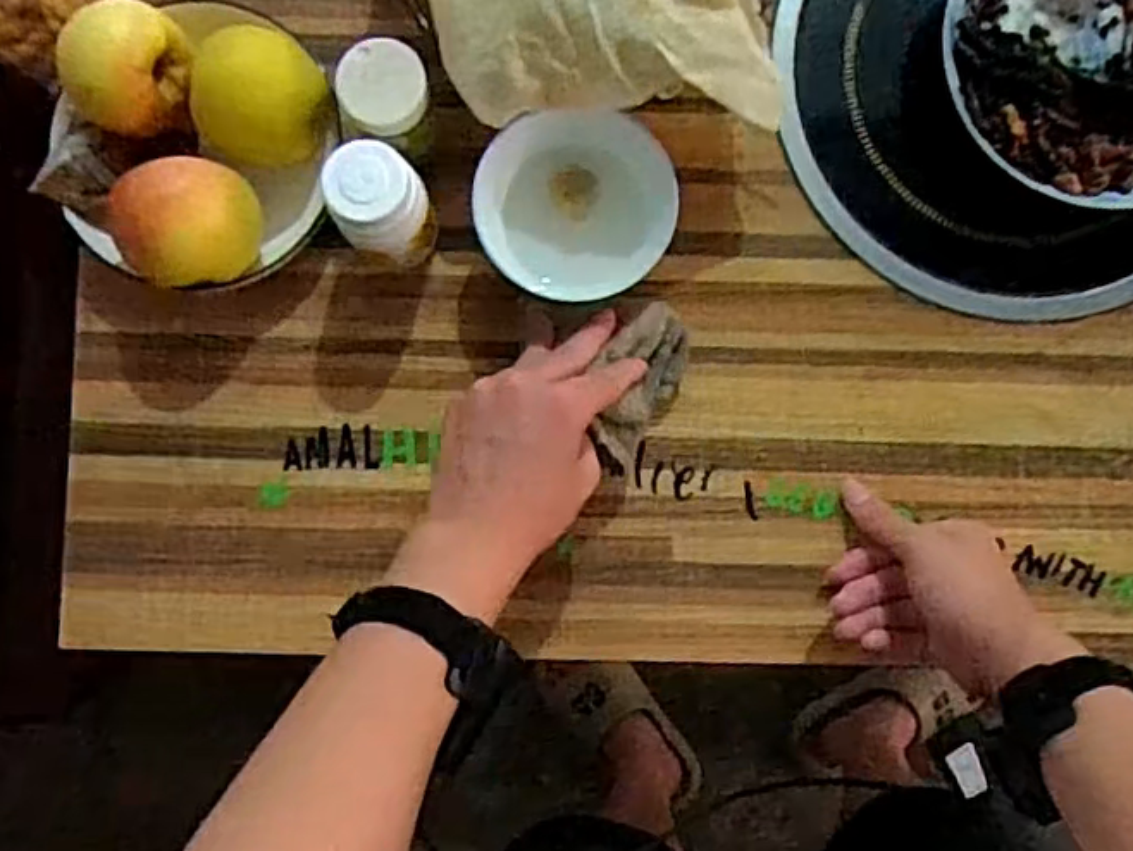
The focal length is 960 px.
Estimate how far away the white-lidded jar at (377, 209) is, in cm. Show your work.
Opposite edges: (377, 140), (377, 255)
Actual span: about 6.6 cm
Apparent span = 255 - 140 = 115 px
Depth = focal length * actual span / apparent span = 960 * 6.6 / 115 = 55.1 cm
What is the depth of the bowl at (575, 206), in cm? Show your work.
Opposite edges: (470, 206), (680, 206)
Actual span: about 12.7 cm
Apparent span = 680 - 470 = 210 px
Depth = focal length * actual span / apparent span = 960 * 12.7 / 210 = 58.1 cm
